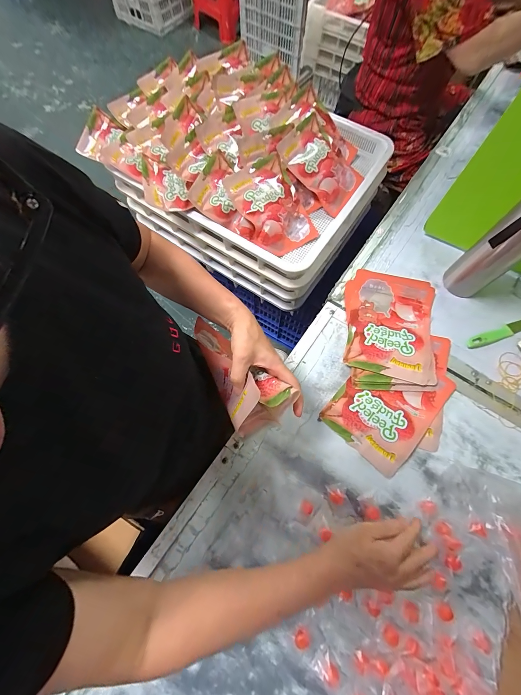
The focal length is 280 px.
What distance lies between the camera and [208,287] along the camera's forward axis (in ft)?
1.378

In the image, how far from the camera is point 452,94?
32.83 inches

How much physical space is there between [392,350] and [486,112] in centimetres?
81.9

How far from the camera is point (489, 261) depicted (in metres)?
0.493

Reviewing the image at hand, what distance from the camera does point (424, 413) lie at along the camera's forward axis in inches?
19.76

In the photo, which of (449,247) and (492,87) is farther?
(492,87)

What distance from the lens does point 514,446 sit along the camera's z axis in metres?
0.488

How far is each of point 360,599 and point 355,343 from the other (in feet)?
1.323

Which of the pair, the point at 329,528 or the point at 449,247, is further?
the point at 449,247

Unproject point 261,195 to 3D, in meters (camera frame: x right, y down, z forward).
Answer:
(0.002, -0.357, 0.647)

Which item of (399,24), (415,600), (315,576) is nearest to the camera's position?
(315,576)

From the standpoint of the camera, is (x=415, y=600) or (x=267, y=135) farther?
(x=267, y=135)

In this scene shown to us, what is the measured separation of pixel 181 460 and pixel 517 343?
0.667 m

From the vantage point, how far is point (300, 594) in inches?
12.77

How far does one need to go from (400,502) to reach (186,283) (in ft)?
1.629

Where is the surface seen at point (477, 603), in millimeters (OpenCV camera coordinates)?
(323, 383, 411)

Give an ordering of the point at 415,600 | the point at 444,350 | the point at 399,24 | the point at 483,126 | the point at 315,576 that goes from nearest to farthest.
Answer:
1. the point at 315,576
2. the point at 415,600
3. the point at 444,350
4. the point at 399,24
5. the point at 483,126

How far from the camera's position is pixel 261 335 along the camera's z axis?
1.307 feet

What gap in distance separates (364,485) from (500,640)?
0.259 metres

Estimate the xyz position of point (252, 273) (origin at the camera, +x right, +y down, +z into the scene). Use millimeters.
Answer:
(-21, -196, 727)

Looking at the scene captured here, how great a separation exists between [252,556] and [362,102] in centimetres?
114.1

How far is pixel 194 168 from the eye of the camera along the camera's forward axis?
655 millimetres

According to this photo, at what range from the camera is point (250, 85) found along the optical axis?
71.5 centimetres
